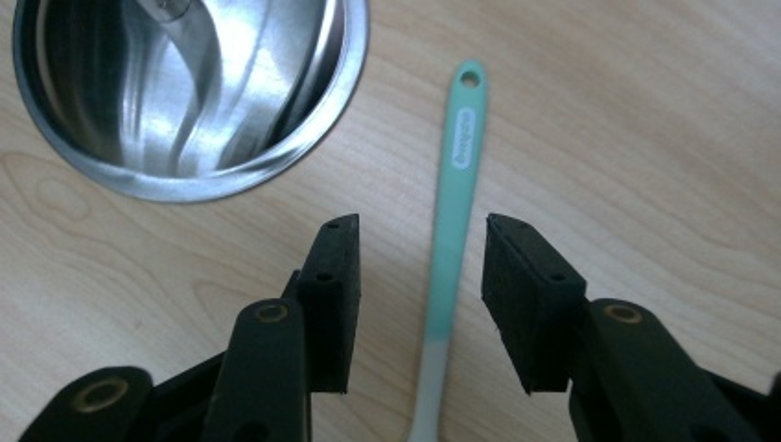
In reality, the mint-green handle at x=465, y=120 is 1.3 centimetres wide.
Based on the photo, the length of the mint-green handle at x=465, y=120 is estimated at 11.0 centimetres.
